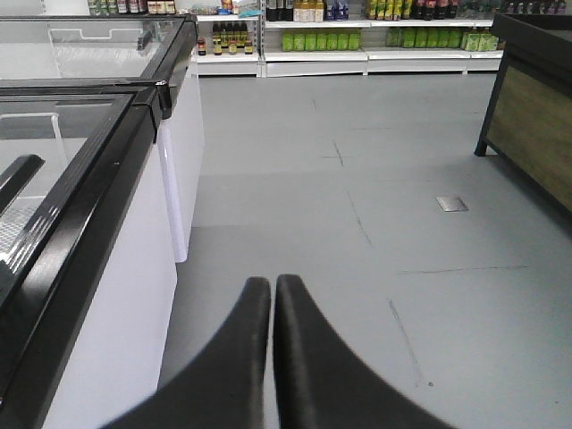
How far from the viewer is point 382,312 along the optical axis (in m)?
1.483

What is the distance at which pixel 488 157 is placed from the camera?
2467 millimetres

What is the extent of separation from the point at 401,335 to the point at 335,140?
147.2cm

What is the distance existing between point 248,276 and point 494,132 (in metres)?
1.565

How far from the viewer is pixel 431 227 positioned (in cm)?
190.2

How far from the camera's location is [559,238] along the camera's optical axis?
6.033 ft

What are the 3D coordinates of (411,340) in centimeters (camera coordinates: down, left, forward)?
(45.5, -42.4, 138.3)

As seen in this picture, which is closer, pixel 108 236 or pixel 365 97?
pixel 108 236

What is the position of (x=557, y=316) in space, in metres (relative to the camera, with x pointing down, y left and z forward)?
(0.403, -0.932, 1.469)

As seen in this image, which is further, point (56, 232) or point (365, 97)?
point (365, 97)

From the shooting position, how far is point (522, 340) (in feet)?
4.541

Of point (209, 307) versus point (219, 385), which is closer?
point (219, 385)

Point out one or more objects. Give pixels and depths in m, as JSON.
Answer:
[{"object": "white chest freezer", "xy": [135, 295], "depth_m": 0.736}]

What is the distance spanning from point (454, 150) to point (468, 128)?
380mm

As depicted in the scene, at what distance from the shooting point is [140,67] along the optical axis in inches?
41.76

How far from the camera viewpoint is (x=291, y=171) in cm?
232.5

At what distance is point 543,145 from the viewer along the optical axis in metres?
1.950

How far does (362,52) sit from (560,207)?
2.374 meters
